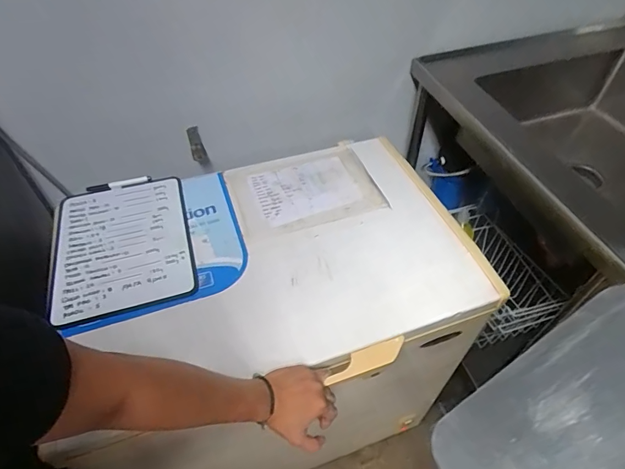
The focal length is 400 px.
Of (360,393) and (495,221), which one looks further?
(495,221)

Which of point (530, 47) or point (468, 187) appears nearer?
point (530, 47)

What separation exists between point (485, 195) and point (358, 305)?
2.821 ft

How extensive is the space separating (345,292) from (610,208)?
0.904 m

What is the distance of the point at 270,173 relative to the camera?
890mm

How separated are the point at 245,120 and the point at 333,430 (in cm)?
82.2

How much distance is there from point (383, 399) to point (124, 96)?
0.890m

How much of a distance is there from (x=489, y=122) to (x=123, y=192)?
993 mm

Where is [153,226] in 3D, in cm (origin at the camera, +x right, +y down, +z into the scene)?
(-30.7, -1.5, 77.3)

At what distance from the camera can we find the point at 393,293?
2.209ft

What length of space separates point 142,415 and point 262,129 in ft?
2.996

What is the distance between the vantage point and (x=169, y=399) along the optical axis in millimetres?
380

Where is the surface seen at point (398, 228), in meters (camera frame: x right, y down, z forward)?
(0.166, -0.012, 0.774)

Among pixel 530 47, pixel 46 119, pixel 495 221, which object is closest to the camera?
pixel 46 119

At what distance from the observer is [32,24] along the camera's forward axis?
0.689 metres

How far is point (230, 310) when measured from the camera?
2.124 ft

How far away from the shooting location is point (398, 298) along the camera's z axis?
66.8cm

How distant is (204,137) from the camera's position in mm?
1077

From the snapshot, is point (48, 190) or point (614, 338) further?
point (48, 190)

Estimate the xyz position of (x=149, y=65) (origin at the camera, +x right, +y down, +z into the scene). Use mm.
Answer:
(-303, -313, 742)

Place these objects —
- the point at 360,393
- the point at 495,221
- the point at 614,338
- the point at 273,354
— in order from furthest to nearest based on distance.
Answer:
the point at 495,221, the point at 360,393, the point at 273,354, the point at 614,338

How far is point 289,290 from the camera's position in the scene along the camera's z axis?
2.192 ft

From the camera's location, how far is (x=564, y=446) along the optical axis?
1.089ft
